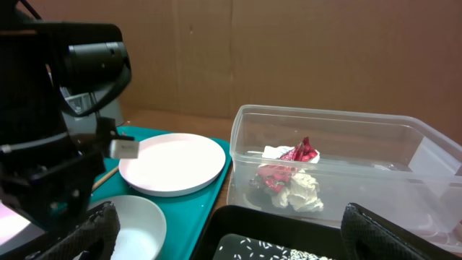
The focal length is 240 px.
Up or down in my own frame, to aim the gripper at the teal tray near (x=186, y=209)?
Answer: The gripper should go down.
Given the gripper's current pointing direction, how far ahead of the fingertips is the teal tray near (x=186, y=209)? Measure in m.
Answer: Looks like 0.188 metres.
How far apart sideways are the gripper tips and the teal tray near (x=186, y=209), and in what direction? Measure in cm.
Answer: Probably 6.3 centimetres to the left.
